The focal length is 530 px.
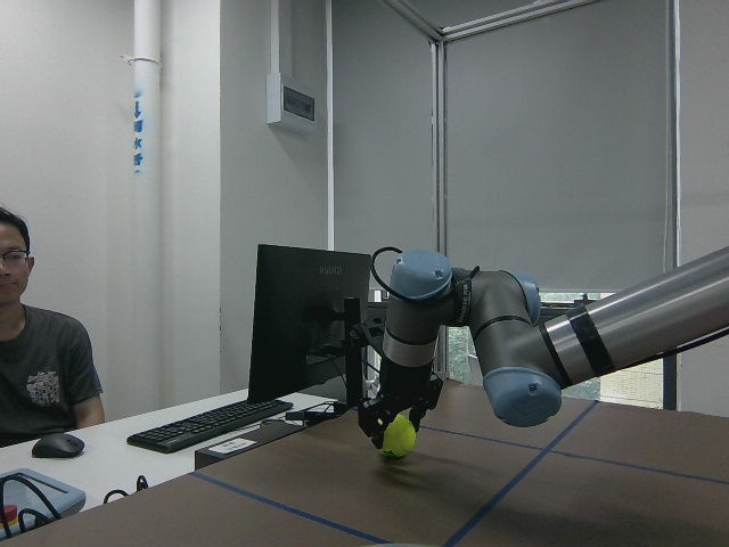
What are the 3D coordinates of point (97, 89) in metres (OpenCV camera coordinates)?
(-1.217, -0.848, 2.403)

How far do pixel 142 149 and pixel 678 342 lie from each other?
96.24 inches

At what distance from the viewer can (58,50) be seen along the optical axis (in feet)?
7.45

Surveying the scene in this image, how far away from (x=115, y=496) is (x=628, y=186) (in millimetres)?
2111

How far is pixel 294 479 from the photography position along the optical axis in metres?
0.74

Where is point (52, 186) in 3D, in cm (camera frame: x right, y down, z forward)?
(-132.9, -38.1, 225.0)

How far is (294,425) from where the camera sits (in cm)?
113.8

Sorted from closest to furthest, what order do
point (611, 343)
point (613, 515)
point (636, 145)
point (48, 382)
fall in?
point (611, 343)
point (613, 515)
point (48, 382)
point (636, 145)

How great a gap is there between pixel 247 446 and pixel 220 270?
147.4 cm

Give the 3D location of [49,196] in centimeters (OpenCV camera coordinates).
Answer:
(-133.8, -33.6, 224.1)

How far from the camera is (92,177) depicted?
238.7 cm

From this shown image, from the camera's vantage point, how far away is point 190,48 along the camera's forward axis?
2444 millimetres

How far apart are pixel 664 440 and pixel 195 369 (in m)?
1.99

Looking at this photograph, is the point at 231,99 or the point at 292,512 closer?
the point at 292,512

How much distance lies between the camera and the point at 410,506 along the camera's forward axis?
2.160 ft

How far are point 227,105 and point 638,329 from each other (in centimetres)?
224.5

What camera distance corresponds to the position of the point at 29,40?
7.149ft

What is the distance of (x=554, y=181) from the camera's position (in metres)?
2.32

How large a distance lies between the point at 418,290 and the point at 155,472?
72.1 cm

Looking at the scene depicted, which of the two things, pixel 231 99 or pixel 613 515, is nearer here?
pixel 613 515

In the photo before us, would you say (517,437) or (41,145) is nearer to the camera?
(517,437)

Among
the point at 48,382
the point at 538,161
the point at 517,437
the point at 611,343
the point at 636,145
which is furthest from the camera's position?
the point at 538,161

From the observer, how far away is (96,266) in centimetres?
239.8
